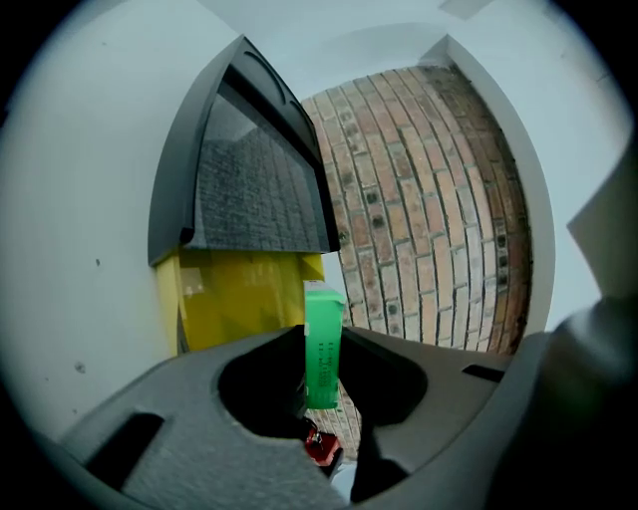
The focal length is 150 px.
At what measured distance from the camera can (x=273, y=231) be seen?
0.375 feet

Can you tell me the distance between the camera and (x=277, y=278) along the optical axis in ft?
0.635

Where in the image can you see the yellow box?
(239, 299)

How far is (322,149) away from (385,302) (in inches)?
22.30

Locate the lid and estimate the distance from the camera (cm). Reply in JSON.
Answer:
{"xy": [254, 179], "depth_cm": 10.2}

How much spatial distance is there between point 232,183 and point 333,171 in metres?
0.463

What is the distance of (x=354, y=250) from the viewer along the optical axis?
47.9 cm

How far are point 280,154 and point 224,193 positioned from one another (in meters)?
0.099

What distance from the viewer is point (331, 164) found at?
0.470 meters

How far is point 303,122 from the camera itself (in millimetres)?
198

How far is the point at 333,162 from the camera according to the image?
46.6 cm

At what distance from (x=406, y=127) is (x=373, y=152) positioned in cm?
15.0

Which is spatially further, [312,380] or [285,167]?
[285,167]

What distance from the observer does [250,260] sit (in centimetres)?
15.5

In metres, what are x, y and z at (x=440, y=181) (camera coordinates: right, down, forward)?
(0.373, -0.216, 0.361)

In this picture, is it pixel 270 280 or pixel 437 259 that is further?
pixel 437 259

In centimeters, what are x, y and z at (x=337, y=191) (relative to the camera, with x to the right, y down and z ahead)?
(6.5, -20.0, 47.5)

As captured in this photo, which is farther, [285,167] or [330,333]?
[285,167]

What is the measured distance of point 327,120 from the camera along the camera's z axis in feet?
1.477
